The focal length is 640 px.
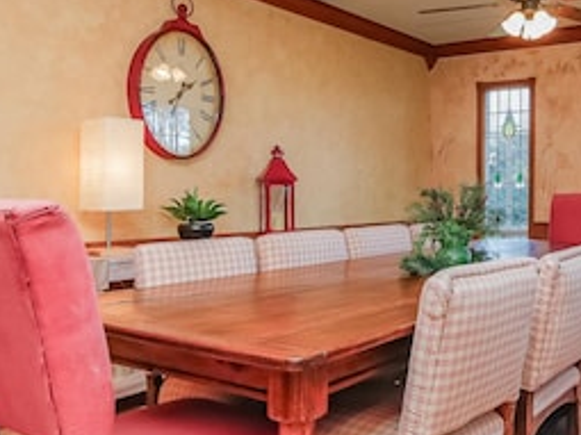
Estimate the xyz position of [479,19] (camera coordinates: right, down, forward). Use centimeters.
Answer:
(160, -168, 520)

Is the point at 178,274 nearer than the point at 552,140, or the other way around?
the point at 178,274

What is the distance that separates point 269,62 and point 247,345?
3.58m

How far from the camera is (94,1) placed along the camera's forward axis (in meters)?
3.91

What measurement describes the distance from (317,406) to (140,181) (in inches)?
95.2

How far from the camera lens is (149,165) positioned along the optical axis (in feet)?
13.8

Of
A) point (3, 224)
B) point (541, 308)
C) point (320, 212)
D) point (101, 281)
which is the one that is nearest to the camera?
point (3, 224)

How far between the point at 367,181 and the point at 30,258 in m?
4.56

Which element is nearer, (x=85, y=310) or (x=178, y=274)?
(x=85, y=310)

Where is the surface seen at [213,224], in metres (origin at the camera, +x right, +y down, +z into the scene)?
(-0.42, 0.04, 4.16)

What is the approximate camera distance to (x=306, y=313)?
1.93 metres

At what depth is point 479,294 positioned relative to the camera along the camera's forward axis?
1.53 metres

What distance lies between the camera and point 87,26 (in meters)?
3.89

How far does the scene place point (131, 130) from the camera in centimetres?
366

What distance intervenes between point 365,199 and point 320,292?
348cm

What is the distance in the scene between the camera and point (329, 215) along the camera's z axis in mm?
5365

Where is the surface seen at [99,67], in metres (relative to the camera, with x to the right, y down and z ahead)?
(-1.00, -0.84, 3.94)

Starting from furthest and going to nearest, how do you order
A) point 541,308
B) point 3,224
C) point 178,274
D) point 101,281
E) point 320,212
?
point 320,212 > point 101,281 > point 178,274 > point 541,308 > point 3,224

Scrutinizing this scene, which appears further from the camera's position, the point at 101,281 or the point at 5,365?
the point at 101,281

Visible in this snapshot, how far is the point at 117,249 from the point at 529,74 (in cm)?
394

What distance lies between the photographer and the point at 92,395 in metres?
1.40

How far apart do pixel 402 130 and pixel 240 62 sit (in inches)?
79.6

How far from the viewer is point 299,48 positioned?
507cm
